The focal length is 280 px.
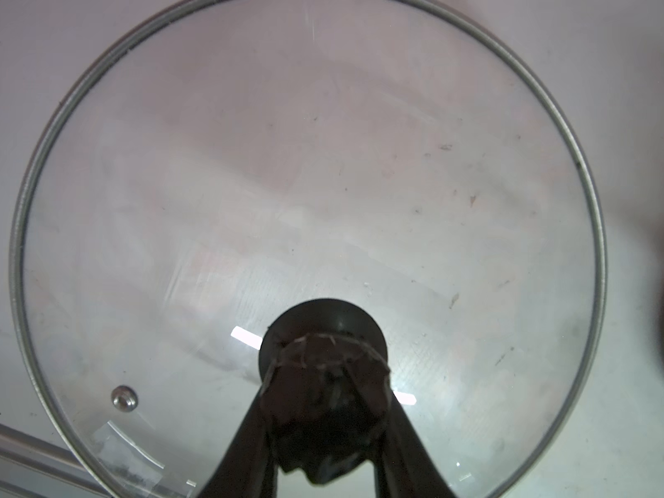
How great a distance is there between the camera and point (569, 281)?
187mm

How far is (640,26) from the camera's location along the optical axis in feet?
0.509

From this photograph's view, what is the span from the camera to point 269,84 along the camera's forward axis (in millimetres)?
160

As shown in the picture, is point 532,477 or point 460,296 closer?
point 460,296

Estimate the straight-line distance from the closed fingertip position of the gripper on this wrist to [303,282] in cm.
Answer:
9.8

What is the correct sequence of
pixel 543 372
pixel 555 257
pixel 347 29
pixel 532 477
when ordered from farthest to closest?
pixel 532 477 → pixel 543 372 → pixel 555 257 → pixel 347 29

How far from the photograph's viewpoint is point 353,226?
0.587 ft

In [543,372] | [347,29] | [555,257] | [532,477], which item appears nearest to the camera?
[347,29]

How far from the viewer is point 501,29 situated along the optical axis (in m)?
0.155

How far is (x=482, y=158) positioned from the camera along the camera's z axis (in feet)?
0.557

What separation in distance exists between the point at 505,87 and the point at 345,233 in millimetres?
122

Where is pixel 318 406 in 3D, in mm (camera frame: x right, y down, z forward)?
(-3, 37, 70)

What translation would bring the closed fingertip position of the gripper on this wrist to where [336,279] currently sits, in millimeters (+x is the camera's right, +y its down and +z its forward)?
(4, -30, 92)

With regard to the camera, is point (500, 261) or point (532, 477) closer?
point (500, 261)

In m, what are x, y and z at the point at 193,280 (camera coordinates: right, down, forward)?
(-0.093, 0.020, 0.186)

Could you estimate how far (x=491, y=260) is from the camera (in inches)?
7.27

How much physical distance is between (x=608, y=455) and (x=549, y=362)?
10.1 centimetres

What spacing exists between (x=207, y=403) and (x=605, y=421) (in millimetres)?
303

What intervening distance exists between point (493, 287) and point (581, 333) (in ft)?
0.236

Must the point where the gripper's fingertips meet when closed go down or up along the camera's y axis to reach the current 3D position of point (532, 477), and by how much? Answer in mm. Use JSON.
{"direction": "down", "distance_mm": 125}

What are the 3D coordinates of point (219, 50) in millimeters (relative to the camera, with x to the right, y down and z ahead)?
(-64, -106, 157)

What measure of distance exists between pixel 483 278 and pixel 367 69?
14.4cm

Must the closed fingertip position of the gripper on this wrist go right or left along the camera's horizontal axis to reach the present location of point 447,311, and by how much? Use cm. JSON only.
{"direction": "right", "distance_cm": 8.1}

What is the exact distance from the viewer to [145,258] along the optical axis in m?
0.183

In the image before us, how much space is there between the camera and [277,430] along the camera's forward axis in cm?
7.2

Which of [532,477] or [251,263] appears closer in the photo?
[251,263]

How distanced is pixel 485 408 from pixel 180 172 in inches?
10.59
